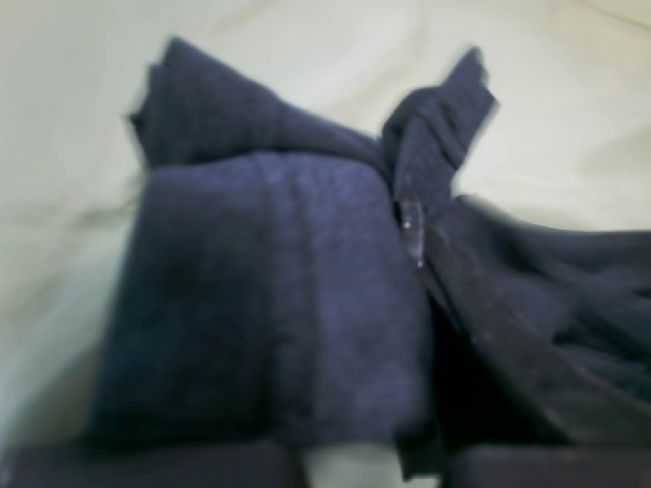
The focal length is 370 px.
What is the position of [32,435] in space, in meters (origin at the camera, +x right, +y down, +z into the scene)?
(-0.109, 0.072, 0.151)

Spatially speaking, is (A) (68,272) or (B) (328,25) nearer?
(A) (68,272)

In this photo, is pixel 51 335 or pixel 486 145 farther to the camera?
pixel 486 145

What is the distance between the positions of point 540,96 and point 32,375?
0.332 metres

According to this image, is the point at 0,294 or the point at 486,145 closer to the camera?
the point at 0,294

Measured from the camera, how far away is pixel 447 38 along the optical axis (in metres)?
0.257

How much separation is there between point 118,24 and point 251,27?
0.069 metres

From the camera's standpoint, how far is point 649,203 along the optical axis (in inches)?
9.53

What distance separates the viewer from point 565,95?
262 mm

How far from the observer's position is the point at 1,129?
185mm

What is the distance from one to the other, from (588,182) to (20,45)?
33.9 cm

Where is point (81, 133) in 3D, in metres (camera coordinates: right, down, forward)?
(-0.114, -0.052, 0.190)

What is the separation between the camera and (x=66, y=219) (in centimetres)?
17.7

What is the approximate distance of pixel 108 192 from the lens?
183mm

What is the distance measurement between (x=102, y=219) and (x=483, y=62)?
0.259 meters

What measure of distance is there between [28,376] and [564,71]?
376 mm

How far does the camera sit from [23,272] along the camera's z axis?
168 millimetres

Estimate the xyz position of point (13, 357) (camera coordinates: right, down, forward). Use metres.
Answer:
(-0.120, 0.044, 0.158)

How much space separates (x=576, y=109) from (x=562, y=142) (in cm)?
3.8

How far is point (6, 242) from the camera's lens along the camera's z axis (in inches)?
6.74

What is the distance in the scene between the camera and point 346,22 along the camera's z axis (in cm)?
24.1
